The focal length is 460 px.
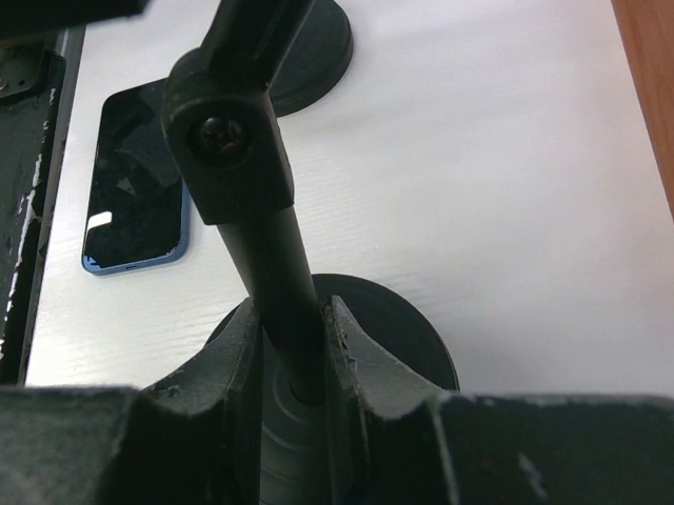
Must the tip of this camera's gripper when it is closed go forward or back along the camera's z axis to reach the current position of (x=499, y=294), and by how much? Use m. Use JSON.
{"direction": "forward", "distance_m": 0.078}

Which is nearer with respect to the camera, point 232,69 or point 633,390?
point 232,69

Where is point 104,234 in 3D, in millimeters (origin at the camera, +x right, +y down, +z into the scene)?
(-148, -12, 278)

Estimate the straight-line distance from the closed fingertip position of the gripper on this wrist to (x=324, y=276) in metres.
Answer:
0.07

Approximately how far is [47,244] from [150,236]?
0.275 ft

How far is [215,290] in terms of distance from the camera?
254 millimetres

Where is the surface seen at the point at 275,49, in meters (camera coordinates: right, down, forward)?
(-0.010, -0.033, 0.073)

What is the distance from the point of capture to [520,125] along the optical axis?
0.27 meters

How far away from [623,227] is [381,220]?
0.383 ft

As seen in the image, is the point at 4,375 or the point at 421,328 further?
the point at 4,375

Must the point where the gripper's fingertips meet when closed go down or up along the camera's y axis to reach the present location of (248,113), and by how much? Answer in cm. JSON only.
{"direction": "up", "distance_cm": 4.0}

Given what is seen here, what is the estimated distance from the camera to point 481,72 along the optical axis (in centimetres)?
28.5

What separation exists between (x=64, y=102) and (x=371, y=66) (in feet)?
0.81

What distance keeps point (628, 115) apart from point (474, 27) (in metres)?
0.11

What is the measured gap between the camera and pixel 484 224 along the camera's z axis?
9.58 inches

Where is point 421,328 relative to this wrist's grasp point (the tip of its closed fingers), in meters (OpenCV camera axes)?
(0.048, 0.015, 0.044)

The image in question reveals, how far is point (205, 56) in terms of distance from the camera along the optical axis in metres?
0.07

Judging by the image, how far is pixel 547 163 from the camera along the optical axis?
0.25m

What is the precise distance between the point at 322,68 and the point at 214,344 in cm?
24.1

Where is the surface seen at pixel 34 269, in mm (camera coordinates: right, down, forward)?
(-201, 12, 286)

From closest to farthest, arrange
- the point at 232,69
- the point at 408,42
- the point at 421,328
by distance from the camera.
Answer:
the point at 232,69 < the point at 421,328 < the point at 408,42

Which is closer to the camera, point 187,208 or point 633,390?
point 633,390

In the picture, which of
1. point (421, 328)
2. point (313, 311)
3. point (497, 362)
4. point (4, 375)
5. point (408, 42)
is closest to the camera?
point (313, 311)

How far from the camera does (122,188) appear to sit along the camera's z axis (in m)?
0.29

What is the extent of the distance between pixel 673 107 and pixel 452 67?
0.387 feet

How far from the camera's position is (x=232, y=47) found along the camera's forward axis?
0.236ft

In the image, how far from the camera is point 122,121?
0.32 meters
